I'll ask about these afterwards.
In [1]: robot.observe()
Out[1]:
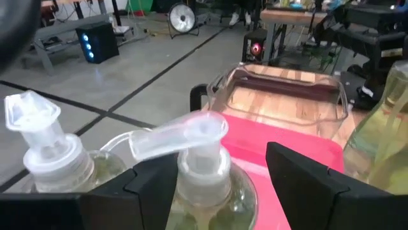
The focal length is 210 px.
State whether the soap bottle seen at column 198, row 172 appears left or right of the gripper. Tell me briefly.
Hmm, left.
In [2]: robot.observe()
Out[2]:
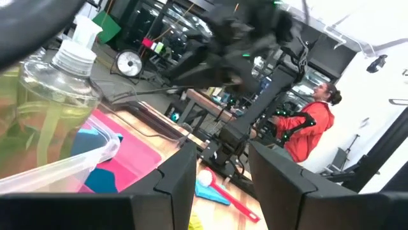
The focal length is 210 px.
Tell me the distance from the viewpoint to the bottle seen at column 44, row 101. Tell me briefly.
Estimated at 16.1cm.
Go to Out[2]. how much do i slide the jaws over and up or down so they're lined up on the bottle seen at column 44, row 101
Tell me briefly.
You'd go 13.8cm to the left and 1.1cm up.
